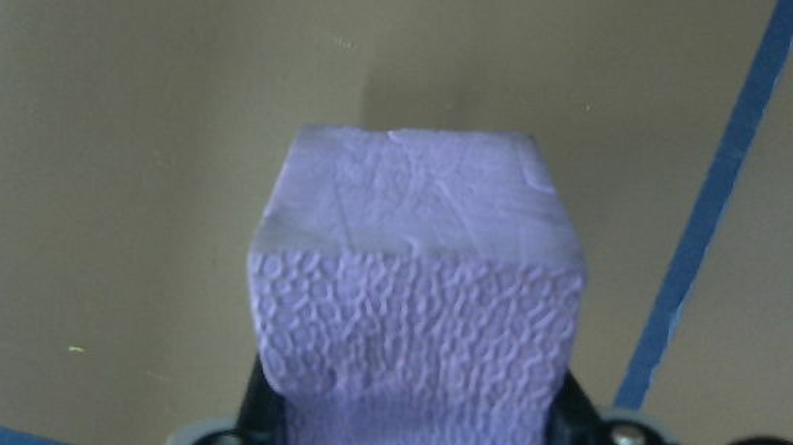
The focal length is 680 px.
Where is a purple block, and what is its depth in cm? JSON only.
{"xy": [418, 270], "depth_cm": 12.1}
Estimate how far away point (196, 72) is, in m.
0.210
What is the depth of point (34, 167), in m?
0.216
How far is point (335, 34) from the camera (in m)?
0.208
